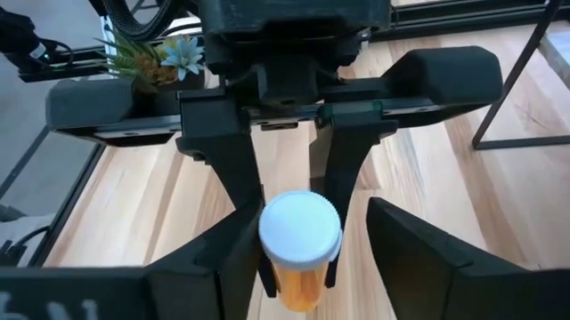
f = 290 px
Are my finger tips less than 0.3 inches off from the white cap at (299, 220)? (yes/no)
no
